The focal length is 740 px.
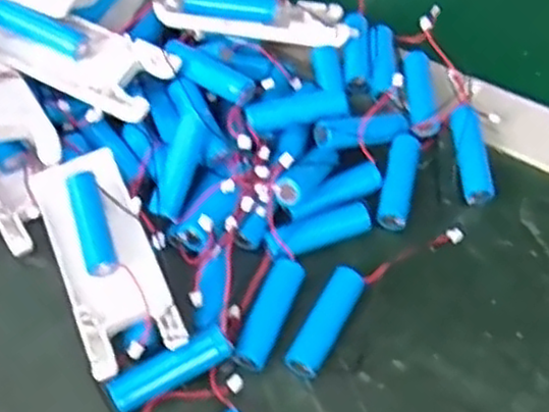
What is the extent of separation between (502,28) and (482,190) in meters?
0.30

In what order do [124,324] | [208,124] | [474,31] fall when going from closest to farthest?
[124,324]
[208,124]
[474,31]

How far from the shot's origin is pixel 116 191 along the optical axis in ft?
1.10

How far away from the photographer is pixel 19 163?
1.169 ft

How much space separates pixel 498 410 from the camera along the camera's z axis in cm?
31.0

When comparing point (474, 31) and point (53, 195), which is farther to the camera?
point (474, 31)

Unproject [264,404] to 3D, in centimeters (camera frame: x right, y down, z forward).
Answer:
(-0.4, 8.2, 30.7)

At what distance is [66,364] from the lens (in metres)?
0.31

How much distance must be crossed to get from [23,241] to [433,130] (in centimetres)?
20.6

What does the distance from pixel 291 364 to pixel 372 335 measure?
0.04m

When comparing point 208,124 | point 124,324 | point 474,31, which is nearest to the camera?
point 124,324

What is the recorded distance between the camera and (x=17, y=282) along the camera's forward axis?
328mm

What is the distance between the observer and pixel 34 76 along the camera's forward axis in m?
0.36

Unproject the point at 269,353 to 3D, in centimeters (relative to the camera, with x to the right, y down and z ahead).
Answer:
(-0.2, 6.2, 31.4)

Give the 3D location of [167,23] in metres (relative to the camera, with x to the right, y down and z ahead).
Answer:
(-0.056, -0.095, 0.386)

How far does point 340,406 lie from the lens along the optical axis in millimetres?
308

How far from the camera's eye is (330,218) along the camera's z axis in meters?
0.35

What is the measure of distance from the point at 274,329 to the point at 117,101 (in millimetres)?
132

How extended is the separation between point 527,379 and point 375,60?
18.3cm

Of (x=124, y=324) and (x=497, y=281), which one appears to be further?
(x=497, y=281)

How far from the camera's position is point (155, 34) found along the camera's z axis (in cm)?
39.2

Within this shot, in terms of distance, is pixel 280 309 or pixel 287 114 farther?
pixel 287 114

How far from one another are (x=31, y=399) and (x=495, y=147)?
9.99 inches
